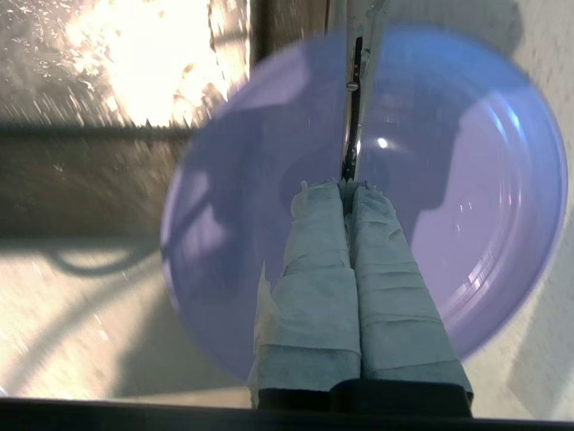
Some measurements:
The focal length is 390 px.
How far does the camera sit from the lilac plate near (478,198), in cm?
Estimated at 20.4 cm.
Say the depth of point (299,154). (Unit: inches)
Maybe 7.4 in.
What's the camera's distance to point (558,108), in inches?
Around 7.9 in.
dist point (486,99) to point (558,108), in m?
~0.063 m
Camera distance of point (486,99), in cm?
That's 17.1 cm.
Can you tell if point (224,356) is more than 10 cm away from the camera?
Yep.
